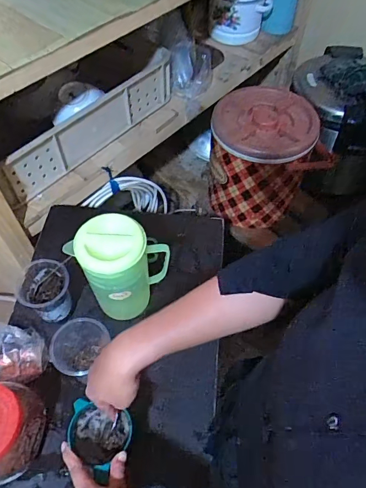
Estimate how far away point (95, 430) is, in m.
0.513
